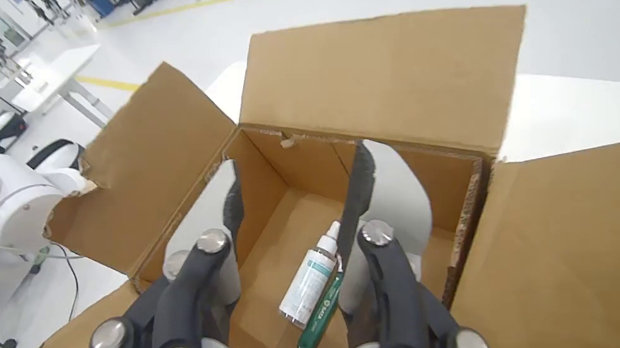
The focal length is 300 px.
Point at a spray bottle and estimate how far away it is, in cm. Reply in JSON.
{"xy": [309, 282], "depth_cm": 36.5}
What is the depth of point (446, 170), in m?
0.264
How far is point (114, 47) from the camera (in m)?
4.106
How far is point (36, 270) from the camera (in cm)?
177.8
